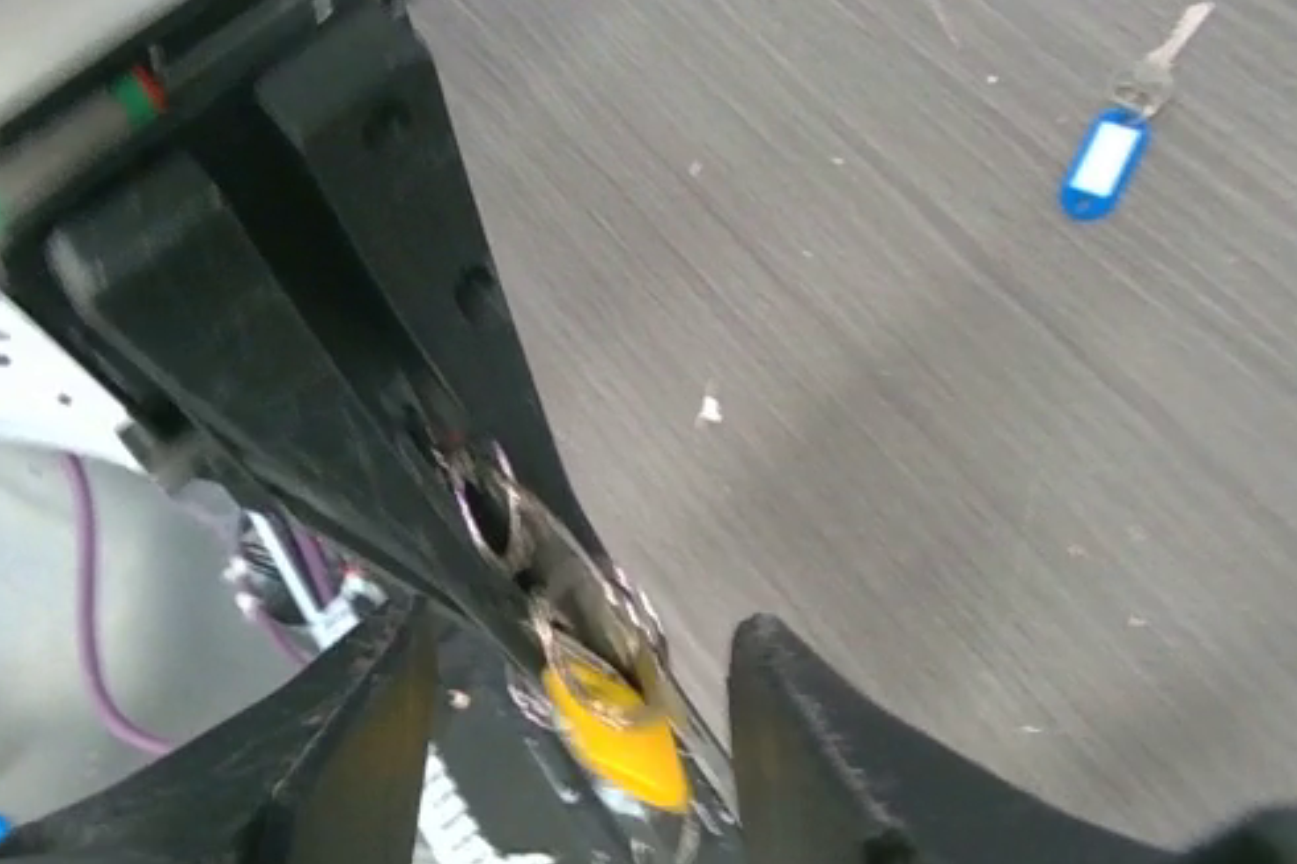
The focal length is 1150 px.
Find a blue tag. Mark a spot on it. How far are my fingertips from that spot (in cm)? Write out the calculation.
Where the fingertips would meet: at (575, 637), depth ≈ 14.9 cm
Blue tag: at (1113, 141), depth ≈ 46.3 cm
Forward = object depth - fingertip depth = 46.3 - 14.9 = 31.4 cm
Right of the fingertips ≈ 21.3 cm
Down from the fingertips ≈ -16.3 cm
Distance = sqrt(forward^2 + right^2 + down^2) = sqrt(31.4^2 + 21.3^2 + (-16.3)^2) = 41.3 cm
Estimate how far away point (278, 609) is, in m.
0.595
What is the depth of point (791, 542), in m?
0.491
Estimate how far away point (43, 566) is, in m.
0.679
